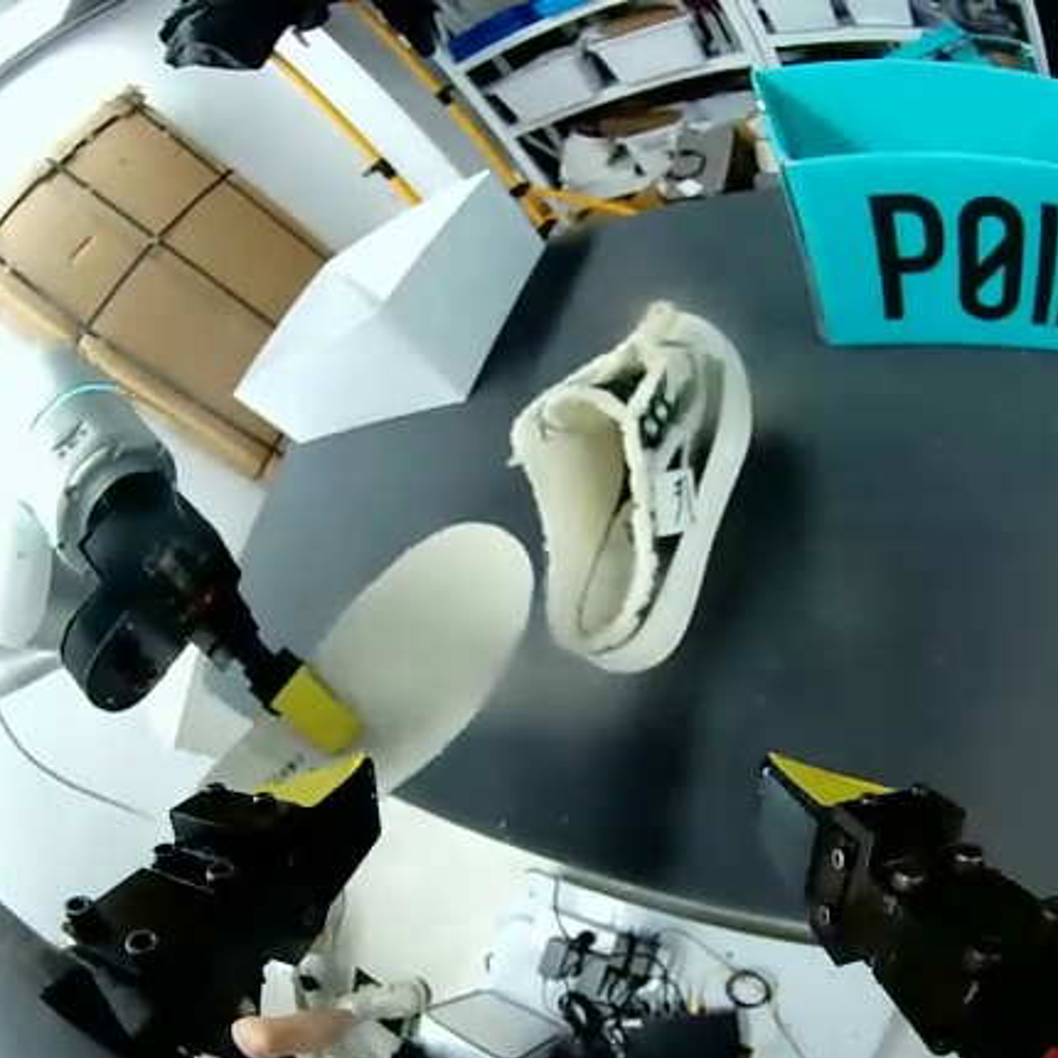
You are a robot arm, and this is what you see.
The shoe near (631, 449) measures 13.2 cm across.
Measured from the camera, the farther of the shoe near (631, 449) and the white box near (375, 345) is the white box.
